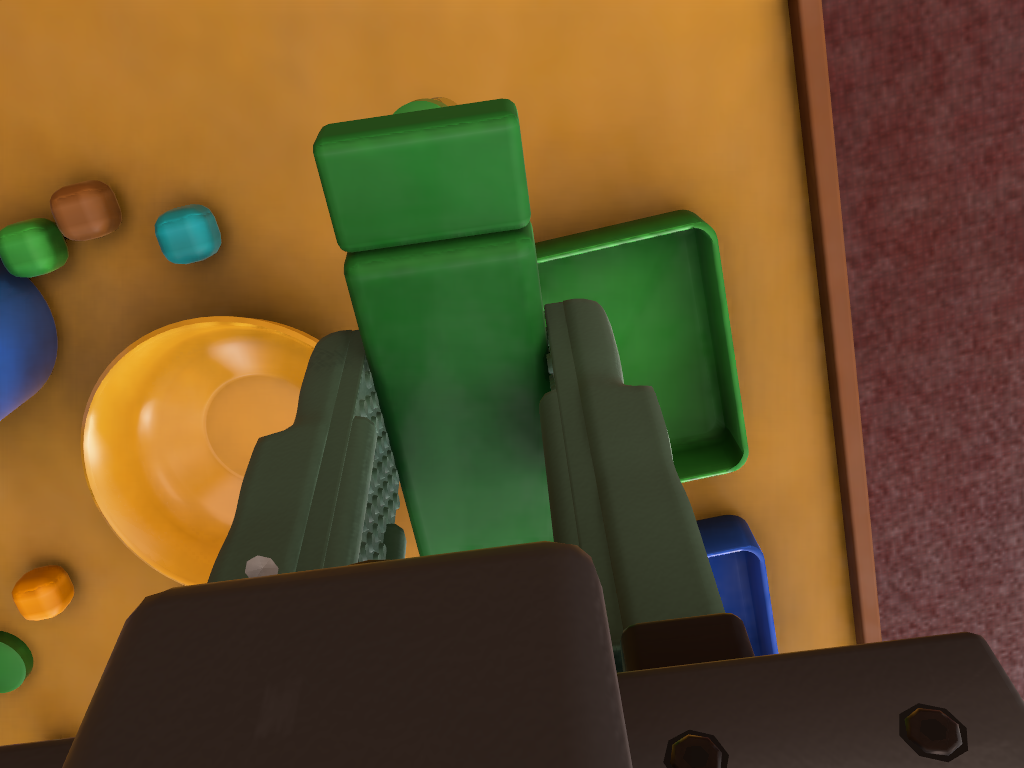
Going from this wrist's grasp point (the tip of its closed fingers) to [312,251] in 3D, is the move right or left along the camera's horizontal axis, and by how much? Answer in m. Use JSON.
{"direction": "left", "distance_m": 0.085}

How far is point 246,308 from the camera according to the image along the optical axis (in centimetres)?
40.6

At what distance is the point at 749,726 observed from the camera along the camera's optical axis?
6.7 centimetres

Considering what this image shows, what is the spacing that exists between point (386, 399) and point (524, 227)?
3.7 cm

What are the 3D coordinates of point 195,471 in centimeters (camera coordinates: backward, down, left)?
(-42.3, 4.3, 15.6)

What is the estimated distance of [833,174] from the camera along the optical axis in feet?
1.226

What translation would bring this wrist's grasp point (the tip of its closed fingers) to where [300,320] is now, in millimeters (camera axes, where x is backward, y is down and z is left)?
(-250, -29, 93)

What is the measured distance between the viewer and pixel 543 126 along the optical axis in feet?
1.239

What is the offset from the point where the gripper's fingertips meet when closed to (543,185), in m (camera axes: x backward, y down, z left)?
(-0.229, -0.089, -0.022)

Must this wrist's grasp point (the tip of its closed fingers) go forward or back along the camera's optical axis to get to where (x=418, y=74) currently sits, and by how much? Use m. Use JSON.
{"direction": "forward", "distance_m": 0.212}

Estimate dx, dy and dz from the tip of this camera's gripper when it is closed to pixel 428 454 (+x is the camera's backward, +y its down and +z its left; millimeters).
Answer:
(8, 13, 7)

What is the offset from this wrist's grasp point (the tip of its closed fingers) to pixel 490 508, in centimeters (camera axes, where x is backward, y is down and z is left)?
(0.1, 2.4, -0.4)

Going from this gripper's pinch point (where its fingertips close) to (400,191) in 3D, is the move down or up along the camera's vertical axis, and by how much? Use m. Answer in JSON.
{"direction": "up", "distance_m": 0.027}

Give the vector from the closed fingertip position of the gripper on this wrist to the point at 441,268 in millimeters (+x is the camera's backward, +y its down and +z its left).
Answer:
(28, -17, 3)

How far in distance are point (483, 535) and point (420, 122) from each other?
7.7 centimetres

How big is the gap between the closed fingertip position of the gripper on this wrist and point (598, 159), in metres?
0.250

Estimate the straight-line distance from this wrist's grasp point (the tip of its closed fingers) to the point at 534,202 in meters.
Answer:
0.246

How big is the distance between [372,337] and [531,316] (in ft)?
0.084

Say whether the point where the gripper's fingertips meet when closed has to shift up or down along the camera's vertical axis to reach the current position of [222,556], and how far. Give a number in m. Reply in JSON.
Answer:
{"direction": "down", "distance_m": 0.022}

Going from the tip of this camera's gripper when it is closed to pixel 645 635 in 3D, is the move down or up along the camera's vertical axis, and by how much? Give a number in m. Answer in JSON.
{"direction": "down", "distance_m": 0.026}
